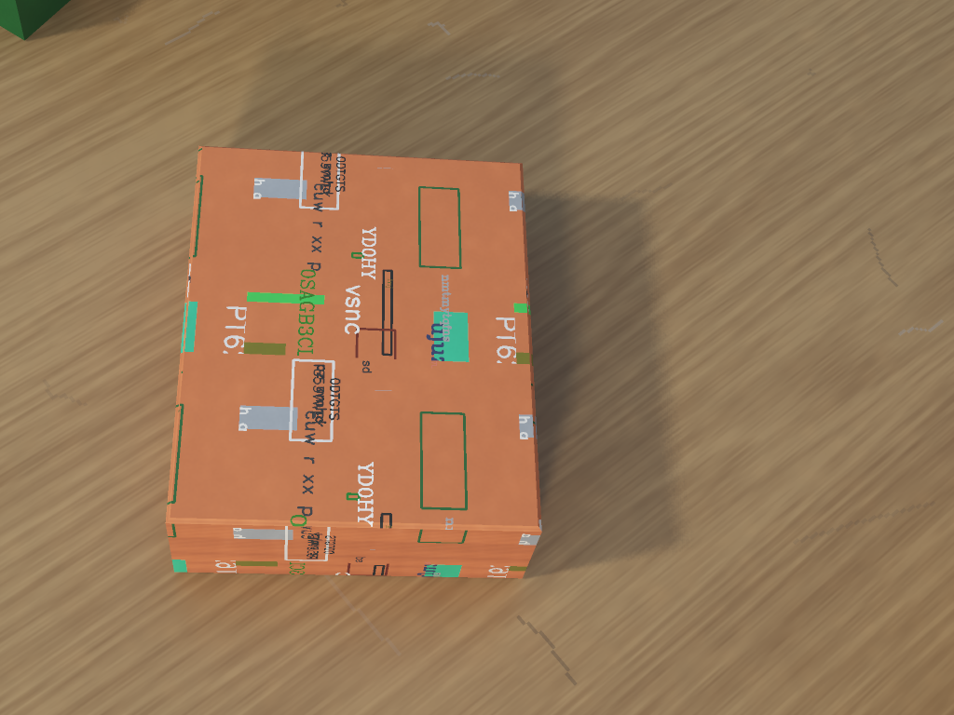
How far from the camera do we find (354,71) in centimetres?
35.0

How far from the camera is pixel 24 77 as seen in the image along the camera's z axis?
1.104 feet

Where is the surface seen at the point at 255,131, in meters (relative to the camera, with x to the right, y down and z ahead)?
(-0.053, -0.054, 0.337)

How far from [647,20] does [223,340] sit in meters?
0.16

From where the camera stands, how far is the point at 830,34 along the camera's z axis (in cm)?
37.6

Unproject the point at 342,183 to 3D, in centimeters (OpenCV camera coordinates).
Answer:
(-2.9, -3.7, 30.0)

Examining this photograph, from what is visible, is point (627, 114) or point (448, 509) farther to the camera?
point (627, 114)

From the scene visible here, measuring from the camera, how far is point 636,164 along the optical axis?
0.35 meters

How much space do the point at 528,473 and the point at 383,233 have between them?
61 mm

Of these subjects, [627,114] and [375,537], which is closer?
[375,537]

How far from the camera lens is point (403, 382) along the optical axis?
0.912ft

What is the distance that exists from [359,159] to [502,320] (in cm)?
4.9

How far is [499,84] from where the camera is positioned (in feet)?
1.16

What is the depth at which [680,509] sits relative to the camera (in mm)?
301

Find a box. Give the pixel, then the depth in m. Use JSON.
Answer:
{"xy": [355, 370], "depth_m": 0.278}

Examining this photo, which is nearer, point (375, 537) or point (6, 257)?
point (375, 537)

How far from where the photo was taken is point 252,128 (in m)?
0.34

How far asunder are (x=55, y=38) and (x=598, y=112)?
0.441 ft
